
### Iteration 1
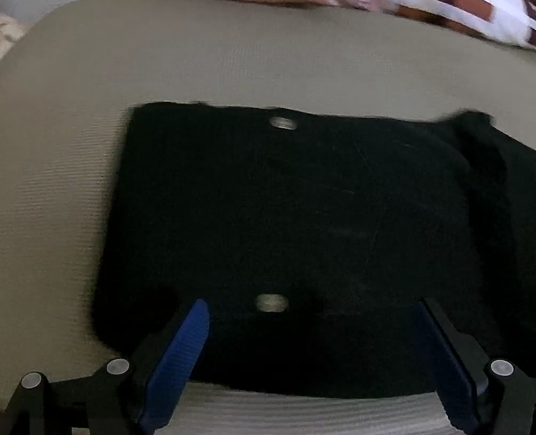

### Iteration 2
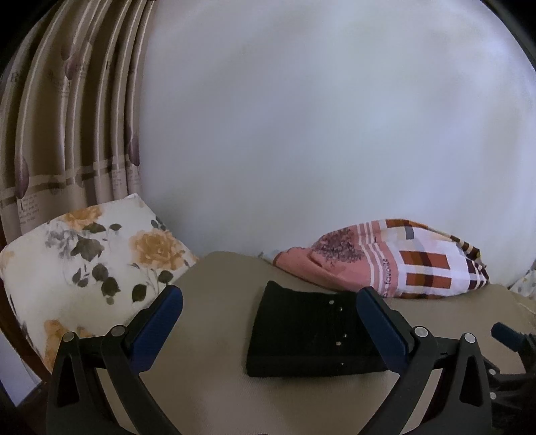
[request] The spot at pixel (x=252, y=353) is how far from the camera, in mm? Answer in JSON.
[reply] {"answer_mm": 302}
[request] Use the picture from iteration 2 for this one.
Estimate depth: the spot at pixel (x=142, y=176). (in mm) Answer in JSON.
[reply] {"answer_mm": 856}
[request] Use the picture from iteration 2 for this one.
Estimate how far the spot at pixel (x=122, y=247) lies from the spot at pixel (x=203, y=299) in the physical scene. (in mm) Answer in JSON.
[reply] {"answer_mm": 268}
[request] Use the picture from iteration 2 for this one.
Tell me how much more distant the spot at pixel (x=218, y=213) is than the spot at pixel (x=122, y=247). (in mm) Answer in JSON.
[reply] {"answer_mm": 329}
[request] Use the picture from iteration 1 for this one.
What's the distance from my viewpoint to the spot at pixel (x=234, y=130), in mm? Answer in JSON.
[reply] {"answer_mm": 199}
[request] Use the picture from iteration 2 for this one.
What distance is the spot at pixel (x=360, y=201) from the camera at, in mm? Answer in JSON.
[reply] {"answer_mm": 616}
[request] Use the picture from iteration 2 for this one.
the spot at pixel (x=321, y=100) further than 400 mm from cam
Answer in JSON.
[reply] {"answer": true}
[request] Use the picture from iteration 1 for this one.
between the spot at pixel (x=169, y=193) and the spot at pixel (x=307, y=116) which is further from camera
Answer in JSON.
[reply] {"answer": "spot at pixel (x=307, y=116)"}
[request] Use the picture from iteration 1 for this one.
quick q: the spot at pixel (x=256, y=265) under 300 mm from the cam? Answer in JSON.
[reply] {"answer": true}
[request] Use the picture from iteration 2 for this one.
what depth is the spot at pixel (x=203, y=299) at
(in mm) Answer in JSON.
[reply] {"answer_mm": 466}
